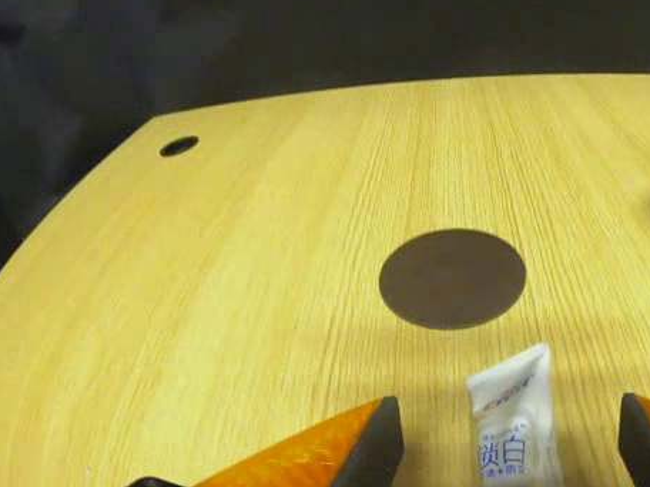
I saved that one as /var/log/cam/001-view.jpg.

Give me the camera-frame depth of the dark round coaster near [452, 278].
0.241 m

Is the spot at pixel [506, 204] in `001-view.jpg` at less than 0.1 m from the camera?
Nope

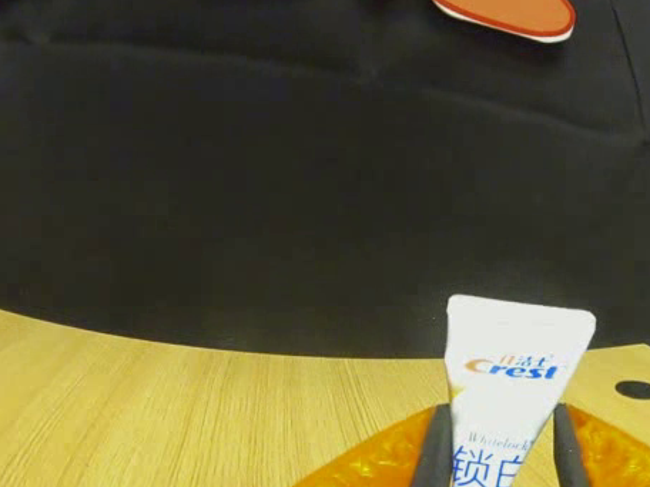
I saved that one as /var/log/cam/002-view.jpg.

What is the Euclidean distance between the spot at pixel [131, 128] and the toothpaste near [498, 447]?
0.400 m

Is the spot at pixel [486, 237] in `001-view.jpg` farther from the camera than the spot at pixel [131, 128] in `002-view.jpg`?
Nope

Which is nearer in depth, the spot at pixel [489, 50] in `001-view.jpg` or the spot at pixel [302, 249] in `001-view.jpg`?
The spot at pixel [302, 249] in `001-view.jpg`

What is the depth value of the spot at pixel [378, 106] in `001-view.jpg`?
0.476 m

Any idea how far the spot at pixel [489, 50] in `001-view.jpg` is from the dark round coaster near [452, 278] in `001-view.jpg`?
0.406 m

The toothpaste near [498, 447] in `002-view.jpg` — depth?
0.115 m

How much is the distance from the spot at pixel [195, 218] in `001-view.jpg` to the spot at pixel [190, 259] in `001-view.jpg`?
0.057 m

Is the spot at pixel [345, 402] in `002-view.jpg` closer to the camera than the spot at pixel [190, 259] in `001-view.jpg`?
Nope

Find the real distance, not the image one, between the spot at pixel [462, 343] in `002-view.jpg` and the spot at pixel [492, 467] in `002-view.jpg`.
0.045 m

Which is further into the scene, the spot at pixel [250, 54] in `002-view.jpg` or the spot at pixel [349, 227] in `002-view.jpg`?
The spot at pixel [349, 227] in `002-view.jpg`

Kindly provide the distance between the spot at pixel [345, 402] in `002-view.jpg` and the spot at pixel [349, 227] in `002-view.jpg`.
0.186 m

